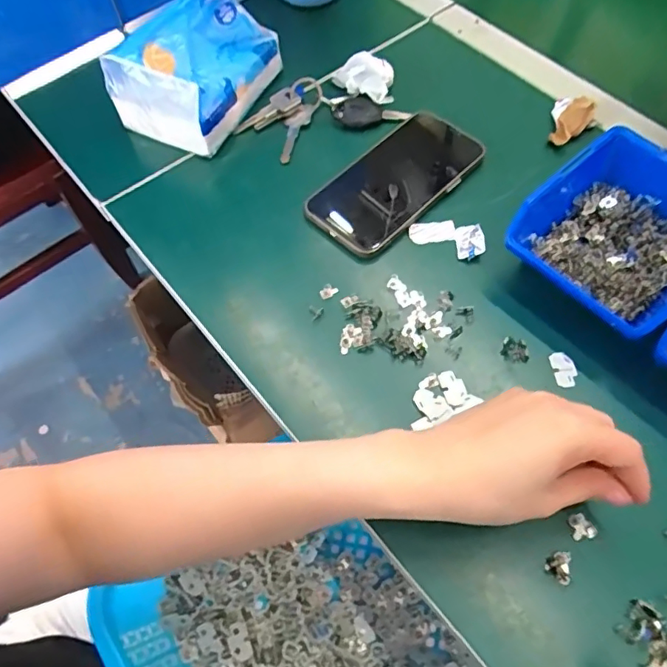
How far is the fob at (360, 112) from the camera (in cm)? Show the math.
Edges: (331, 112), (382, 112)
Physical span across the line of sight ~ 4.7 cm
Span in pixels = 382 - 331 = 51 px
Focal length ~ 540 px
Depth = focal length * physical span / span in pixels = 540 * 4.7 / 51 = 49.8 cm
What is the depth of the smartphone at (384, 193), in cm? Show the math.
Edges: (328, 236), (461, 130)
Physical span across the line of sight ~ 14.5 cm
Span in pixels = sqrt((461 - 328)**2 + (236 - 130)**2) = 170 px
Depth = focal length * physical span / span in pixels = 540 * 14.5 / 170 = 46.1 cm
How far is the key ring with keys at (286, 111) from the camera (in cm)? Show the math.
Edges: (322, 91), (279, 159)
Physical span across the line of sight ~ 7.4 cm
Span in pixels = sqrt((322 - 279)**2 + (159 - 91)**2) = 80 px
Depth = focal length * physical span / span in pixels = 540 * 7.4 / 80 = 50.0 cm
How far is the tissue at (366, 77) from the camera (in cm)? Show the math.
Edges: (331, 77), (394, 77)
Physical span across the line of sight ~ 5.9 cm
Span in pixels = 394 - 331 = 63 px
Depth = focal length * physical span / span in pixels = 540 * 5.9 / 63 = 50.6 cm
